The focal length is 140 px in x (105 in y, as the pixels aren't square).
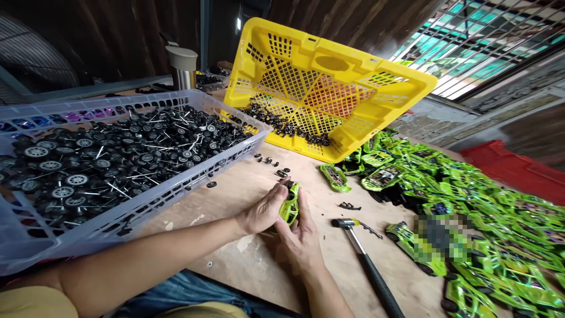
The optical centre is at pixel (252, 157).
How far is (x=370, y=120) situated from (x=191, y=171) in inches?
21.16

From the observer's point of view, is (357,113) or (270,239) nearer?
(270,239)

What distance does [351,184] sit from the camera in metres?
0.464

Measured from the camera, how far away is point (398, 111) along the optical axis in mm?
352

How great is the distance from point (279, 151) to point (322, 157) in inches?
6.36

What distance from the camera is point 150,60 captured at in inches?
46.88

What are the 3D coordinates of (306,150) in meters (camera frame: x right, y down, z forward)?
(0.204, -0.033, 0.517)

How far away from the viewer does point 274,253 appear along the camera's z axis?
0.259m

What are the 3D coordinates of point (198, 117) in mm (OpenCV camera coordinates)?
(-152, -146, 384)

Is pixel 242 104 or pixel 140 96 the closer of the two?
pixel 140 96

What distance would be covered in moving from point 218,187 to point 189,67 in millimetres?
448

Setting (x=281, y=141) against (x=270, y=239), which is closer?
(x=270, y=239)

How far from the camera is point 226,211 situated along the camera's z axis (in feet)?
0.953

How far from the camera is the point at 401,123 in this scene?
5.813ft

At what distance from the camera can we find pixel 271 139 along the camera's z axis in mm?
507

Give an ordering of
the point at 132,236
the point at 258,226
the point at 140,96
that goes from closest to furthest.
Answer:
1. the point at 258,226
2. the point at 132,236
3. the point at 140,96

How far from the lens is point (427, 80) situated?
30.2 centimetres

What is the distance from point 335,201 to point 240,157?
1.025ft

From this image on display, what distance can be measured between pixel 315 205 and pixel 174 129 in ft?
1.457

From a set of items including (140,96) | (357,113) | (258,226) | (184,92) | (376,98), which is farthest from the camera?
(357,113)

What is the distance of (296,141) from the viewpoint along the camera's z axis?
53.2 cm

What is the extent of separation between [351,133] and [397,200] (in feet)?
0.970

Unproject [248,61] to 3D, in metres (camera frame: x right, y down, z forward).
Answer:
(-0.012, -0.345, 0.375)
